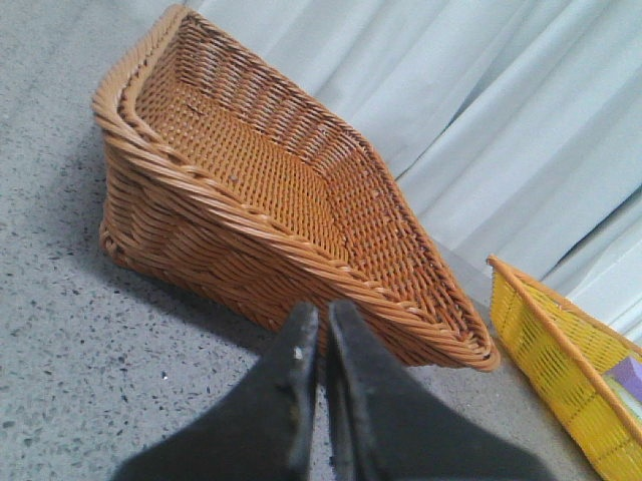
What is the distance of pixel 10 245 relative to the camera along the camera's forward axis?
0.636ft

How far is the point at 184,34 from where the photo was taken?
43.1 cm

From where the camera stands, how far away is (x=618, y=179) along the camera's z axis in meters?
0.763

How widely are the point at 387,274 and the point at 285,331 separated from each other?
0.880 ft

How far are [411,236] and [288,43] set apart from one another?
0.328m

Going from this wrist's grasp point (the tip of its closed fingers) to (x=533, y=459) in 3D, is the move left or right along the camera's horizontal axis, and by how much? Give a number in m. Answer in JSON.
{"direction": "right", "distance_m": 0.023}

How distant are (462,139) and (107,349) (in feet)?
1.896

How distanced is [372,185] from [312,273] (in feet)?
0.858

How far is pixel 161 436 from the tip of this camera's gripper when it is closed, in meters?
0.091

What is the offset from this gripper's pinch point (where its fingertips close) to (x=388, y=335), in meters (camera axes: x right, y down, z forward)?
(0.033, 0.023, 0.126)

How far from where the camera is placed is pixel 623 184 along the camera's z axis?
766mm

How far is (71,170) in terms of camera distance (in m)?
0.255

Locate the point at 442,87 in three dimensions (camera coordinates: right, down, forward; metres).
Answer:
(0.153, -0.167, 0.625)

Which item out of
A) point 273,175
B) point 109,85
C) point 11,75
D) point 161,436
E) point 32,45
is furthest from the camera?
point 273,175

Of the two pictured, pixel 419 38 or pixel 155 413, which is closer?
pixel 155 413

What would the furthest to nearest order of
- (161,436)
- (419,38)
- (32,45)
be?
(419,38)
(32,45)
(161,436)

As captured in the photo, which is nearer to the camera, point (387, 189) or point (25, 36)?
point (25, 36)

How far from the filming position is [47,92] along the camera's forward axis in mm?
298

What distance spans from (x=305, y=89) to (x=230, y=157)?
26.6 cm

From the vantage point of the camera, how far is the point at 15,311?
0.174 m

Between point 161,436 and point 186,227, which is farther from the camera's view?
point 186,227

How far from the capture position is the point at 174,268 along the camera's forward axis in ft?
0.741

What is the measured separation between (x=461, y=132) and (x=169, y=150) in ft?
1.783

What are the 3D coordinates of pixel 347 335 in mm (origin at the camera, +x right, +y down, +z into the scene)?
(5, 22, 94)

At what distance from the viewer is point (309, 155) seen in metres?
0.514

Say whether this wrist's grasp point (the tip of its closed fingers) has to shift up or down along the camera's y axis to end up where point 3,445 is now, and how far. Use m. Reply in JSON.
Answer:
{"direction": "down", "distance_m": 0.030}

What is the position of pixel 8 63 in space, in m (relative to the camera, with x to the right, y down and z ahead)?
(-0.184, -0.092, 0.293)
